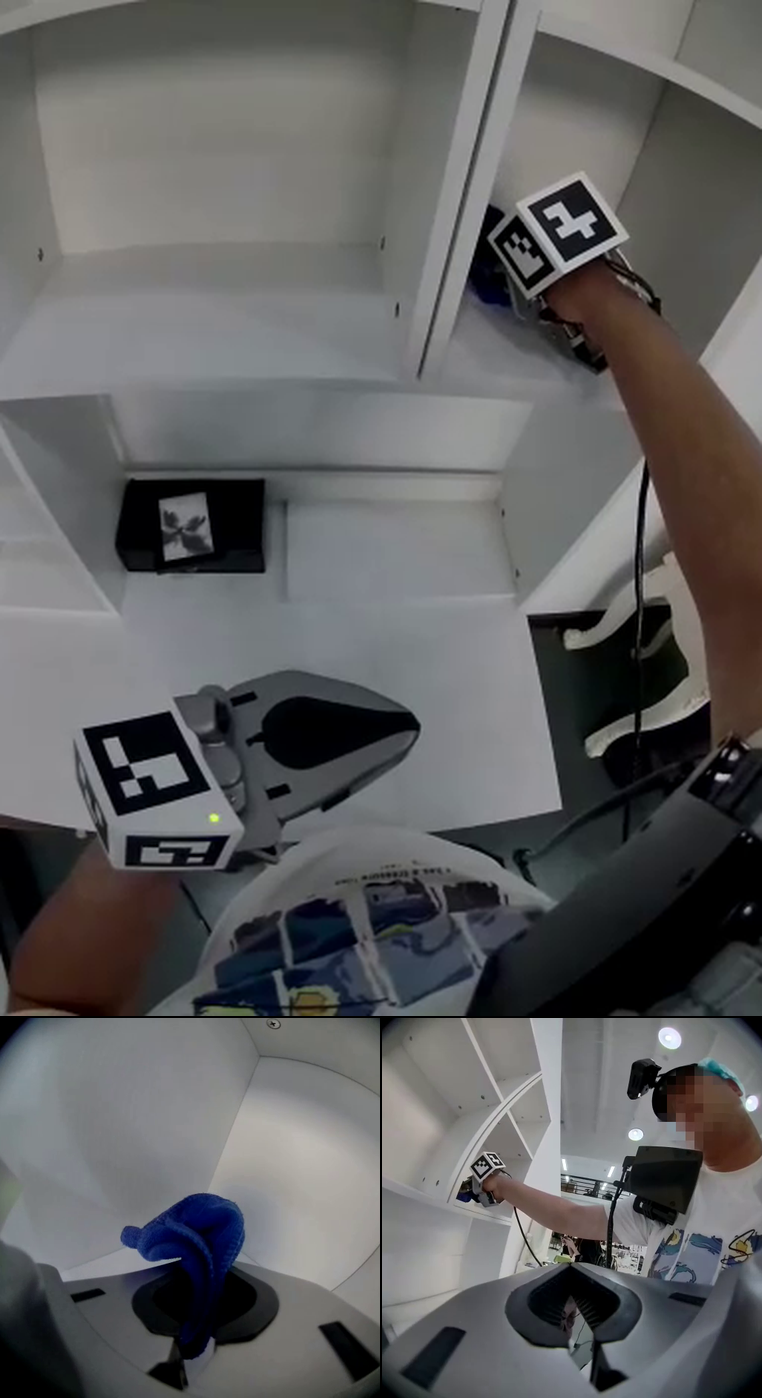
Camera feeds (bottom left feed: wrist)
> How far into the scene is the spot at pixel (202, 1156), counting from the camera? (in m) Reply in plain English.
0.128 meters or so.
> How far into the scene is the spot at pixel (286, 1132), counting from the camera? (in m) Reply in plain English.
0.081 meters or so.
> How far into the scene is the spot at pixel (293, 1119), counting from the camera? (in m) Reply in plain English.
0.070 meters or so.
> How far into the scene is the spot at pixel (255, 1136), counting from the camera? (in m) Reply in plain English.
0.108 meters or so.
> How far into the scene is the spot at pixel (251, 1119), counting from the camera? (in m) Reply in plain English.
0.103 meters or so.
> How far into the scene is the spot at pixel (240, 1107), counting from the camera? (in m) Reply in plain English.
0.108 meters or so.
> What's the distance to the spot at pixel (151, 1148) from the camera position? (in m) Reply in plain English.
It's about 0.084 meters away.
